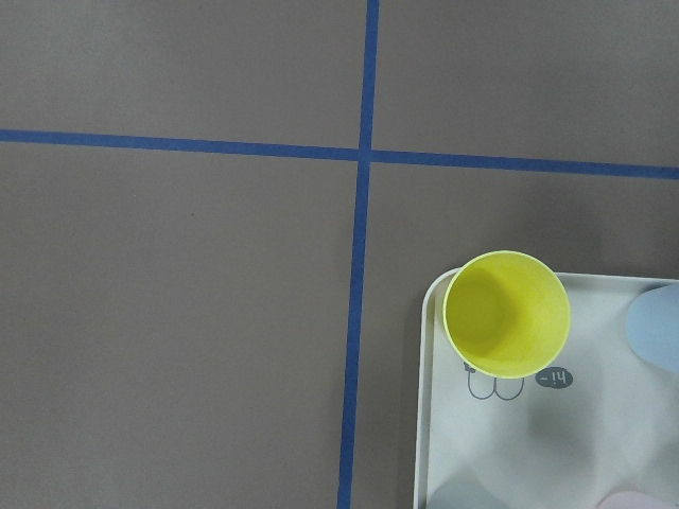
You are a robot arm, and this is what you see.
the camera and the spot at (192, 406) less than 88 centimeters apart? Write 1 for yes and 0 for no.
1
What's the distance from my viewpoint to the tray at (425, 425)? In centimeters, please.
36.9 centimeters
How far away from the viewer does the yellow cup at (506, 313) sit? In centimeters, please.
36.9 centimeters
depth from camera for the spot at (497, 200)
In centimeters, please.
38.5 centimeters
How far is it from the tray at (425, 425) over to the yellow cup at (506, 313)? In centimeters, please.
10.3 centimeters
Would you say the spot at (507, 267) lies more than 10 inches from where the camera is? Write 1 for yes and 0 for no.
1
